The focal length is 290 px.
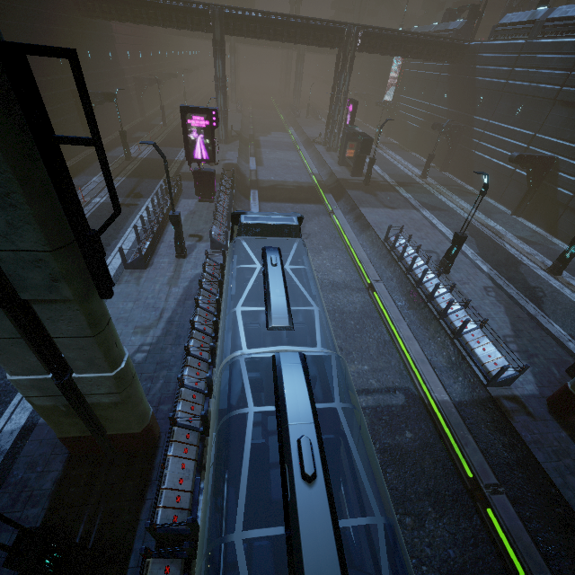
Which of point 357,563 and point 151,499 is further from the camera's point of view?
point 151,499

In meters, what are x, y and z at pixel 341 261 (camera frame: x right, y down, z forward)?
(3.55, -1.67, 18.78)

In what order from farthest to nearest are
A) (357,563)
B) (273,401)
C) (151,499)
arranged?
(151,499), (273,401), (357,563)

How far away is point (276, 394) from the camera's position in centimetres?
443

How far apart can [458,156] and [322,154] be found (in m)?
15.5

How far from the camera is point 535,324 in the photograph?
45.8 ft

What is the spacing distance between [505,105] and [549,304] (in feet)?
72.5

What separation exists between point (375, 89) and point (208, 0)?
49.5m

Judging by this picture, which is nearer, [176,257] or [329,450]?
[329,450]

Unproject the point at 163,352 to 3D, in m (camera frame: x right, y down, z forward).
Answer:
(-4.61, 2.43, 10.73)

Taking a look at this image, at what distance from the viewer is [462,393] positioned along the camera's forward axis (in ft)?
37.3

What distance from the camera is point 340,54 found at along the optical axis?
1265 inches

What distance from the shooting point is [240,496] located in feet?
11.4

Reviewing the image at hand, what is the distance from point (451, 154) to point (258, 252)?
33.5 m

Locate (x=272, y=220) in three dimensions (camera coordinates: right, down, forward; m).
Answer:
(-0.49, -2.23, 9.58)

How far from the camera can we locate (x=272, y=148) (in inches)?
1563

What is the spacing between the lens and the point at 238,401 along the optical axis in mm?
6746

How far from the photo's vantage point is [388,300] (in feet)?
49.0

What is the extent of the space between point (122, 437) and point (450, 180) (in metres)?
36.8

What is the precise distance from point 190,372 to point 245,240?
473cm

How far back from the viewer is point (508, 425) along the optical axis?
9.91 metres

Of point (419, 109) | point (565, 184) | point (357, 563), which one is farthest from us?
point (419, 109)

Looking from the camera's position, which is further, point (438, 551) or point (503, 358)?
point (503, 358)
